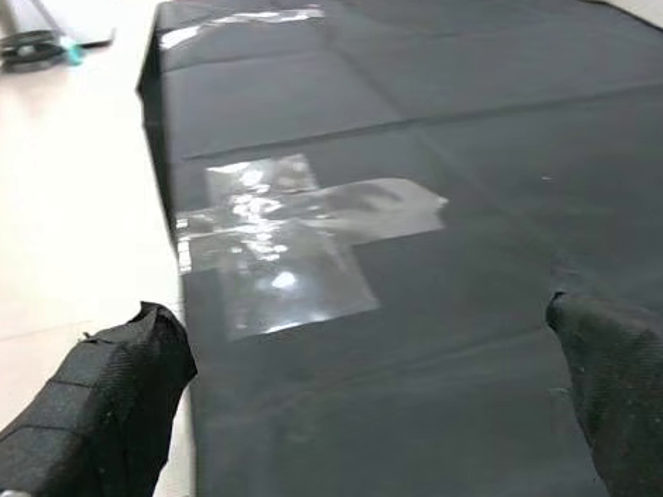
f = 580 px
How far from the camera would you say the surface at column 38, row 424 is?
That's 6.7 centimetres.
camera to the surface at column 515, row 328 distance pls
About 21.2 centimetres.
am i right that the surface at column 130, row 366 is further from camera than the surface at column 179, row 6
True or false?
False.
How much extra depth does the surface at column 291, row 16 have over the surface at column 265, row 308?
Depth difference is 42.7 centimetres.
